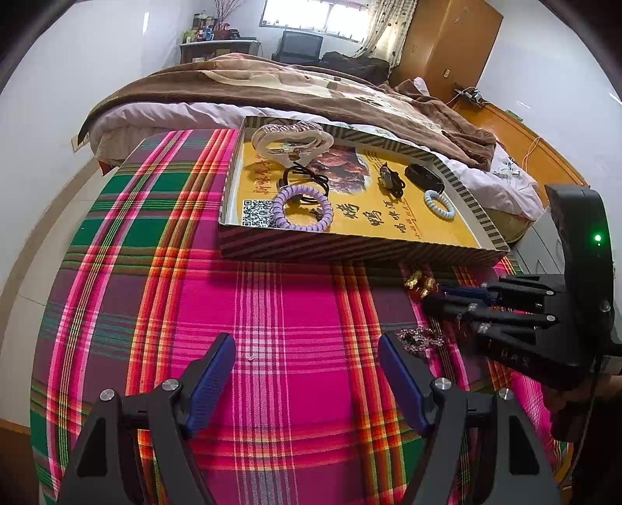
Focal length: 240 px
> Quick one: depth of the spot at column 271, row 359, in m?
That's 0.138 m.
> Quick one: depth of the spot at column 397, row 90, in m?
That's 1.485 m.
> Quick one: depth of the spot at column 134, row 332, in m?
That's 0.123 m.
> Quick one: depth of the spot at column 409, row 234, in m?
That's 0.235 m.
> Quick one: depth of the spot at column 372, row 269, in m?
That's 0.199 m.
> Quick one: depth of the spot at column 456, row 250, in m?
That's 0.198 m.
